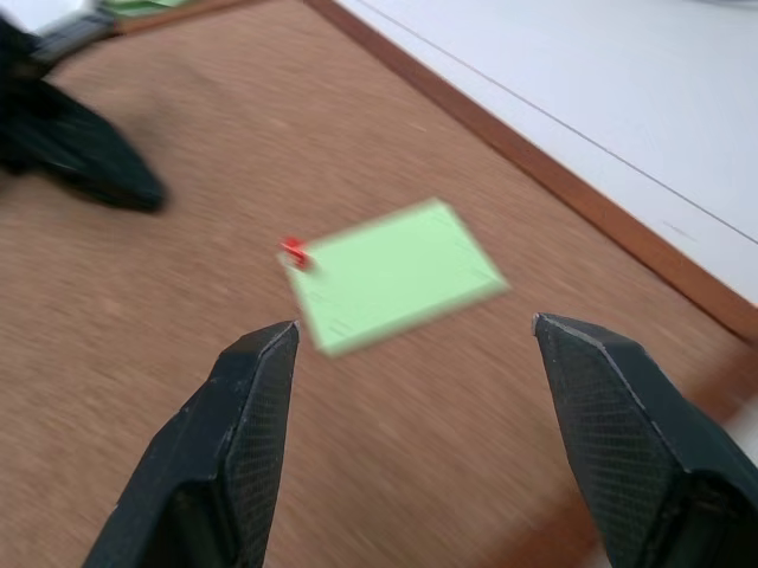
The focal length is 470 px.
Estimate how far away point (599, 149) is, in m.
0.250
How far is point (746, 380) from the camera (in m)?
0.158
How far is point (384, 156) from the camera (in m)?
0.229
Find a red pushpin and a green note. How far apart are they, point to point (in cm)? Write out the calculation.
Red pushpin: pixel (293, 247), depth ≈ 18.8 cm
Green note: pixel (383, 277), depth ≈ 18.5 cm
Gap in the image plane ≈ 3.8 cm
Depth gap = 18.8 - 18.5 = 0.3 cm
Distance = sqrt(gap in the image plane^2 + depth gap^2) = sqrt(3.8^2 + 0.3^2) = 3.8 cm
